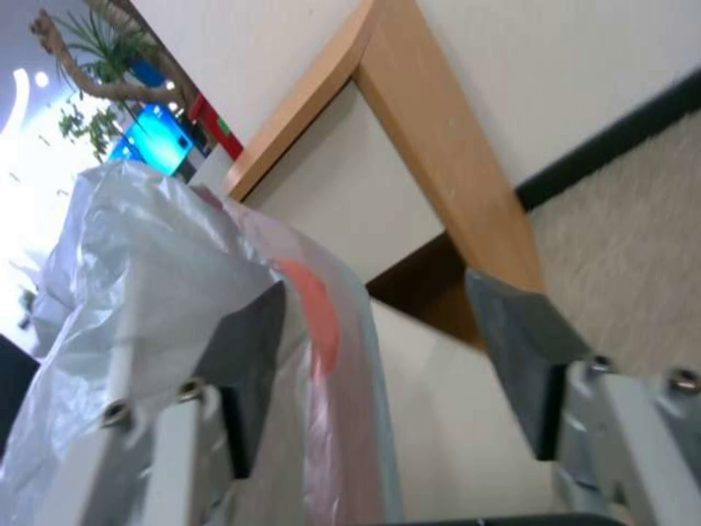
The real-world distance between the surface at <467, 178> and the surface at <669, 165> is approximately 40.6 centimeters.
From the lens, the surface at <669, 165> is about 58.7 centimeters away.
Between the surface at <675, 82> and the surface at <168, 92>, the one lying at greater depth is the surface at <168, 92>.
